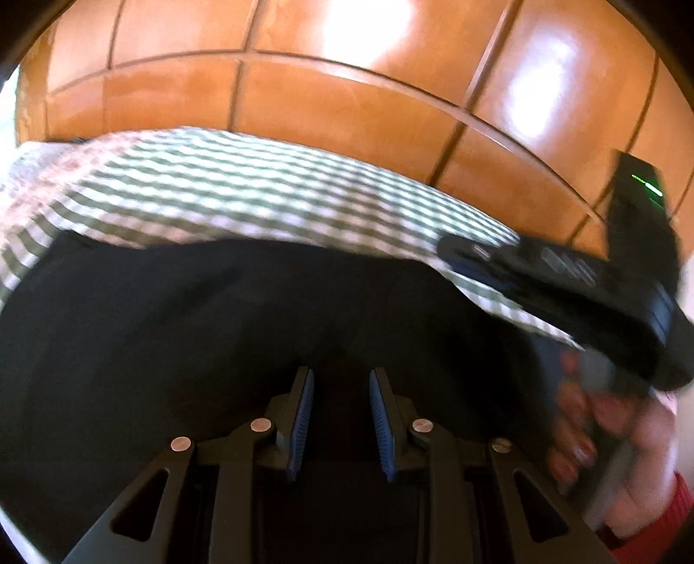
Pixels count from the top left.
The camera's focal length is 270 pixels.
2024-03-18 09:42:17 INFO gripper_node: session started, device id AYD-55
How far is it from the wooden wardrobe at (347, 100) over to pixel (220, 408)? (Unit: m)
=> About 0.46 m, straight-line.
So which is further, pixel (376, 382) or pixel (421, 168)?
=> Pixel (421, 168), I'd say.
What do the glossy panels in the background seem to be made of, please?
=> They seem to be made of polished or varnished wood.
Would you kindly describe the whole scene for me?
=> A large dark piece of fabric lies over a green-and-white checked cover, with shiny orange-brown panels behind it. A gripper's two jaws point towards the fabric from the bottom of the view. On the right, a hand below a red sleeve holds another dark device, which is blurred.
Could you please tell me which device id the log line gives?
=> AYD-55
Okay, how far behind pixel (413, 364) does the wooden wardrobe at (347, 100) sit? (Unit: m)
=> Just about 0.21 m.
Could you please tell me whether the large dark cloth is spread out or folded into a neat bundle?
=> The large dark cloth is spread out.
